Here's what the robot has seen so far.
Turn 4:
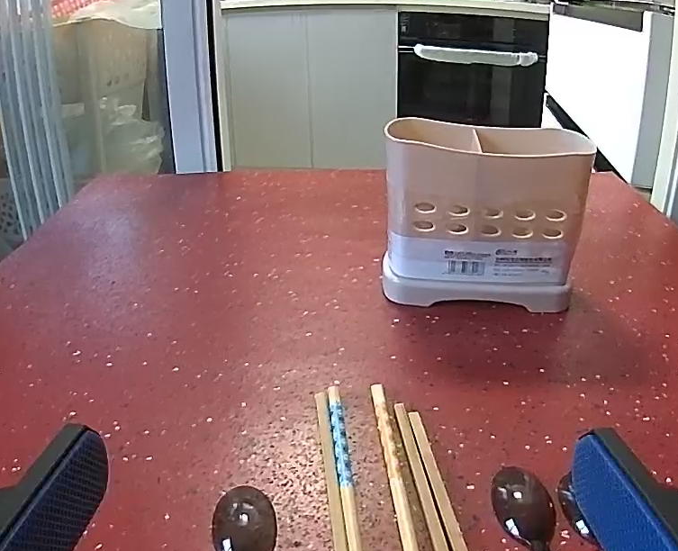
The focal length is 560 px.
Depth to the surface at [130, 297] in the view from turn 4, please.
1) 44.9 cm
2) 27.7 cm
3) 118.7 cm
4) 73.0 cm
1
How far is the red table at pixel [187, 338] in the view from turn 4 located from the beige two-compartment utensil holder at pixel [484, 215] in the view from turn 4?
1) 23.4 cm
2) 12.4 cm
1
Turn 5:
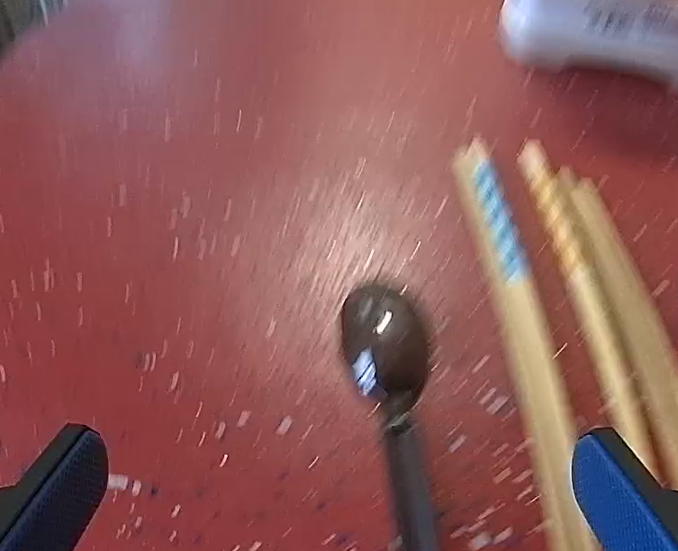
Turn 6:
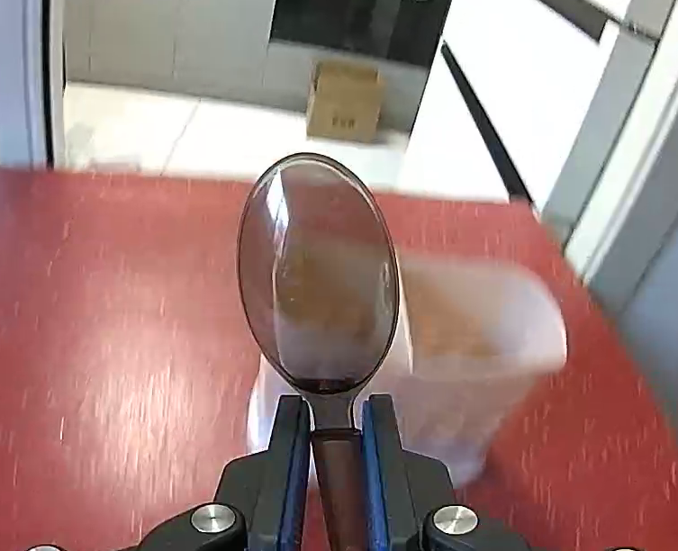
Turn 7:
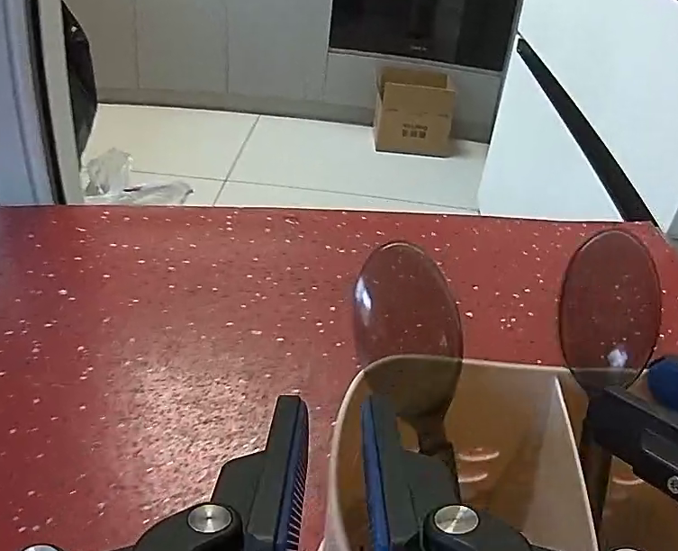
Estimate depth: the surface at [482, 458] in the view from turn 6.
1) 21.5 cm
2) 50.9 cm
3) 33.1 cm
3
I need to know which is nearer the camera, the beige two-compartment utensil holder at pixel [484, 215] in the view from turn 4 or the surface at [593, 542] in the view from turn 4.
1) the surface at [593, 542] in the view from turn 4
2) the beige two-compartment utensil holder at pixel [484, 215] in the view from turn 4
1
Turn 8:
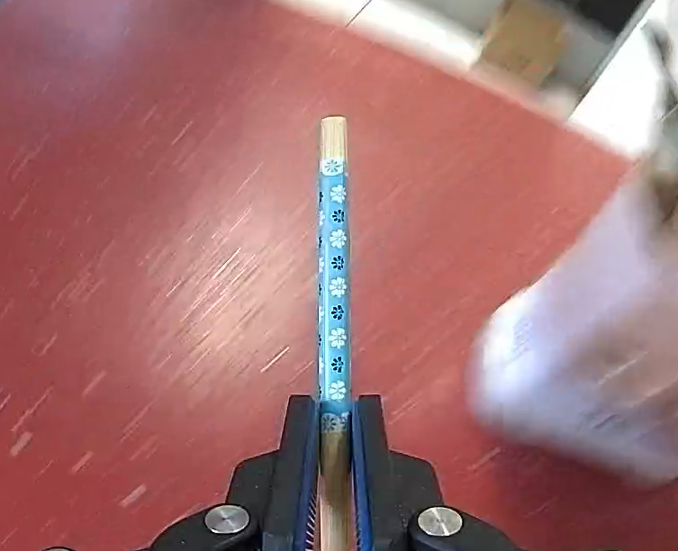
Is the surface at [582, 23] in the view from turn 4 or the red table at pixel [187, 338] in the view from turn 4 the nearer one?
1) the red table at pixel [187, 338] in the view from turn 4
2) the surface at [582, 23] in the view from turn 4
1
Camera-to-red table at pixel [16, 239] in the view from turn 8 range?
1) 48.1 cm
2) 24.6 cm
2
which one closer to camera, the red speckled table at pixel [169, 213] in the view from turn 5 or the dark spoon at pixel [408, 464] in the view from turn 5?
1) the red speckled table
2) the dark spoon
2
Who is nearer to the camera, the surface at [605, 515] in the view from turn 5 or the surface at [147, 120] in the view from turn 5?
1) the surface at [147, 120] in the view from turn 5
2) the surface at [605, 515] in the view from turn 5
2
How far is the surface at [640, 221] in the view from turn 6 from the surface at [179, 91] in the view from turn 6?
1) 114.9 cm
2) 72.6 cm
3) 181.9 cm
3
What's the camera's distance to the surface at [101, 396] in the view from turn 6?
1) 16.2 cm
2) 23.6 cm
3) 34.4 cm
3
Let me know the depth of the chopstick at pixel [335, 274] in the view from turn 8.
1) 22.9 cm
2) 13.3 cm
2
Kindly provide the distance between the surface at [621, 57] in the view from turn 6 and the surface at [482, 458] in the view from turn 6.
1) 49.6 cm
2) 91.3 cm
1
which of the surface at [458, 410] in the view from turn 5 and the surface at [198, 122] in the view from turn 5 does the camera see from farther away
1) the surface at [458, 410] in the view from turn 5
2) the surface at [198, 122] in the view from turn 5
2
